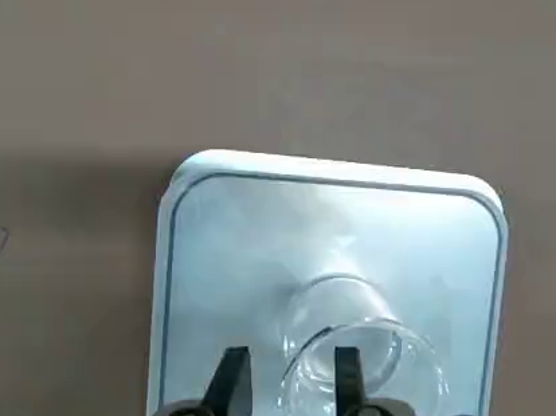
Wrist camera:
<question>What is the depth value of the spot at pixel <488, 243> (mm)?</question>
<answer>Approx. 207 millimeters.</answer>
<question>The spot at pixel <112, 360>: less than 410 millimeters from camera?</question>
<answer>Yes.</answer>
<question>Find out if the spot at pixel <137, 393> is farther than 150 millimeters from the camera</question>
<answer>Yes.</answer>
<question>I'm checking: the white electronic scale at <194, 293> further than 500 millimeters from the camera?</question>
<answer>No.</answer>
